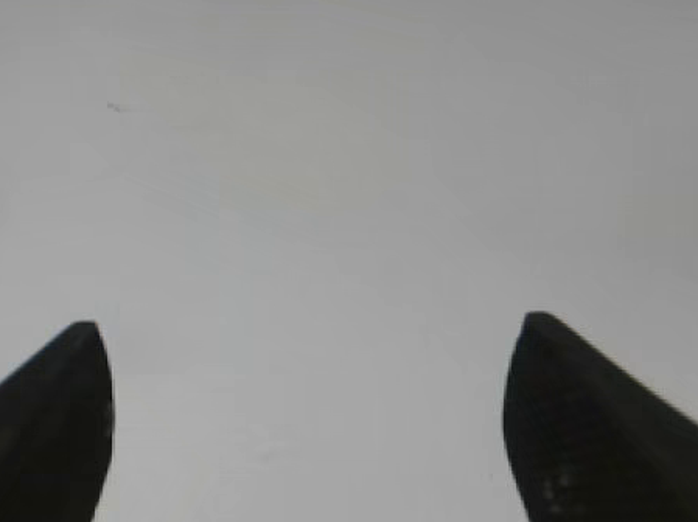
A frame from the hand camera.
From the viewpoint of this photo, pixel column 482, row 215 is 40 centimetres away.
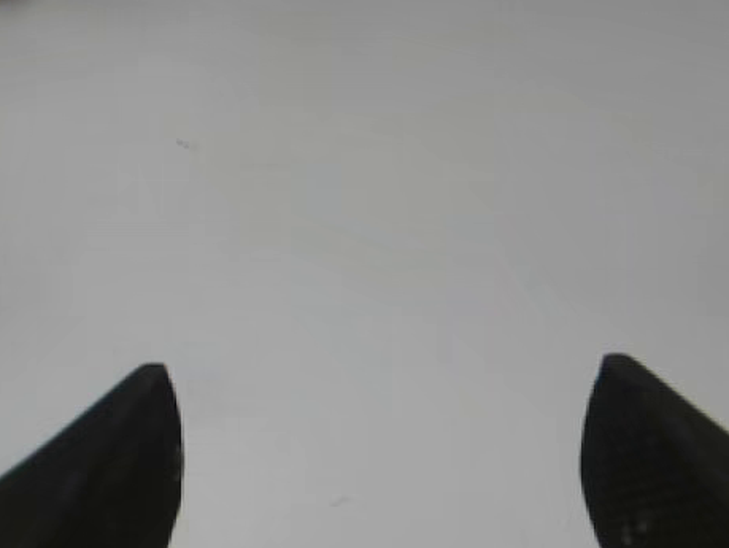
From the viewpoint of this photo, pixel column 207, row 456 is 33 centimetres away.
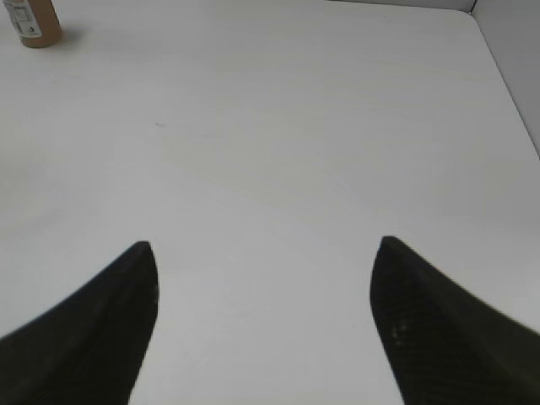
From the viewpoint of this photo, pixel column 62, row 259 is 34 centimetres away.
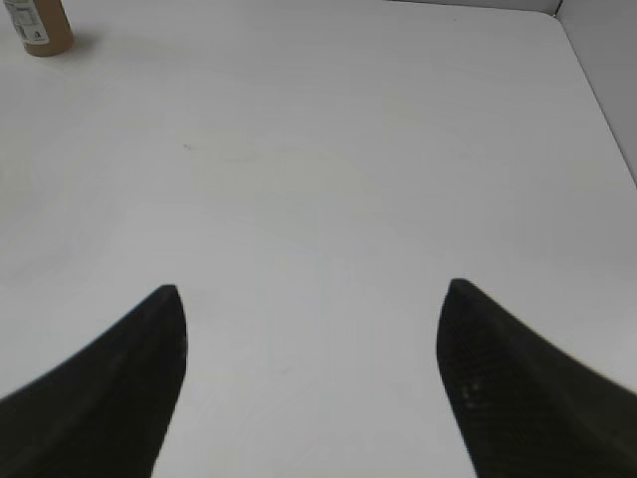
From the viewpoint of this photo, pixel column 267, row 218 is 39 centimetres away.
